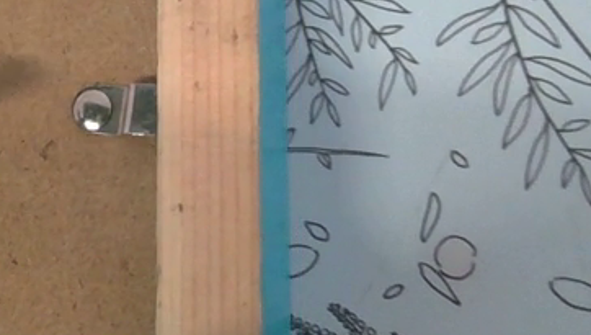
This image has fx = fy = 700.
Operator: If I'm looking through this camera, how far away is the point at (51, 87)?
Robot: About 10.7 centimetres.
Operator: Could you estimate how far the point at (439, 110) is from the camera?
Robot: About 10.7 centimetres.
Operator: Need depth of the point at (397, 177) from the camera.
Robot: About 10.7 centimetres.
